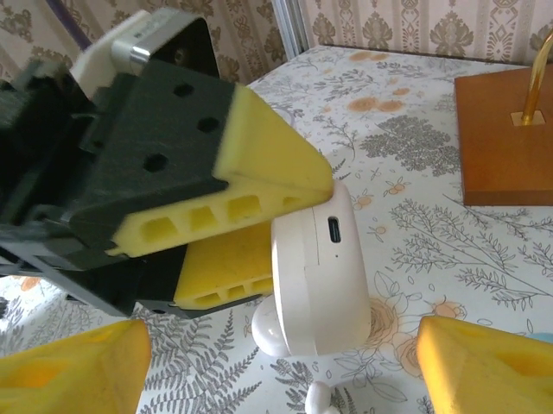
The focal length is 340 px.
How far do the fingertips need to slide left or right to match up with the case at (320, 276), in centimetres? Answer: 1.0 centimetres right
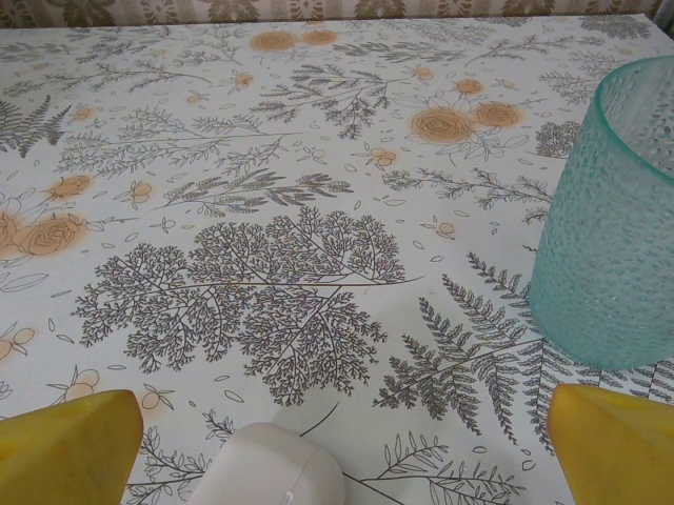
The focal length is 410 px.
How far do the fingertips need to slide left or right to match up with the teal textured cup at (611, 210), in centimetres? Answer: 7.4 centimetres right
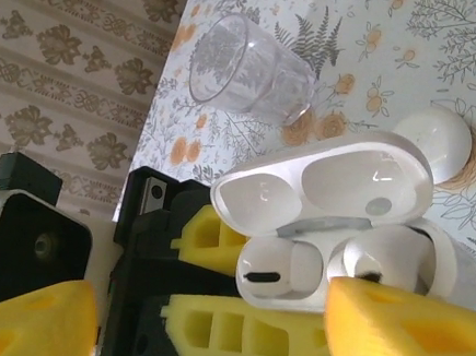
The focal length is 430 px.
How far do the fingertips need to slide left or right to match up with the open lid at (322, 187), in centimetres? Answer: 2.7 centimetres right
